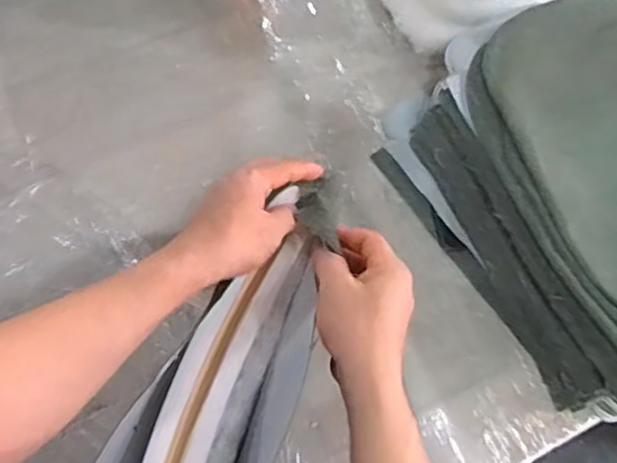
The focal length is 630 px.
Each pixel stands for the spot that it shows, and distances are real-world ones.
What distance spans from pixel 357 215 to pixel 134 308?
1.380 feet

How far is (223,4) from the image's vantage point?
927 mm

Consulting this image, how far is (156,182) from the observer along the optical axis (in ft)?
2.597

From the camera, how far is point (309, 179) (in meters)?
0.581

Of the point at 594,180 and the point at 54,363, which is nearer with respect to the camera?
the point at 54,363

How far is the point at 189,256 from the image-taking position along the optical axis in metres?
0.472

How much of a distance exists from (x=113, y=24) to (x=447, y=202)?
532 mm

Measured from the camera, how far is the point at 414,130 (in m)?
0.859

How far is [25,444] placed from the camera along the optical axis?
0.393 meters

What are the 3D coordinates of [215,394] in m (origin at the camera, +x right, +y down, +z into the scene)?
(-0.076, 0.131, 0.496)

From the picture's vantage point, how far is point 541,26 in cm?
72.1

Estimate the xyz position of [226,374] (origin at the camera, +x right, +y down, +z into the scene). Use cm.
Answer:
(-6.8, 11.6, 50.3)

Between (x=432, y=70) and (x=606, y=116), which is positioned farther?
(x=432, y=70)

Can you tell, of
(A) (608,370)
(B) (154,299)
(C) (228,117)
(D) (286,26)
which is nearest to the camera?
(B) (154,299)

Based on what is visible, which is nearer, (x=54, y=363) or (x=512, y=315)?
(x=54, y=363)

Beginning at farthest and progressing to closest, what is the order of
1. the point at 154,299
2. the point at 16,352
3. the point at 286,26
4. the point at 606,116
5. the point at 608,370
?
the point at 286,26
the point at 606,116
the point at 608,370
the point at 154,299
the point at 16,352

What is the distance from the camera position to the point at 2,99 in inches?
31.90

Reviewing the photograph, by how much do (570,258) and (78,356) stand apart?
49.2 centimetres

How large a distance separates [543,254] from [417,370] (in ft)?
0.646

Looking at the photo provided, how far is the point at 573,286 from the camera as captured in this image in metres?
0.661

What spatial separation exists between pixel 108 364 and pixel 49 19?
64.5 centimetres

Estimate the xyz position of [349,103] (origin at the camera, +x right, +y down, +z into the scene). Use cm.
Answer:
(5.3, -17.2, 86.9)

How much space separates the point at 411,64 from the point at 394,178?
18.2 centimetres
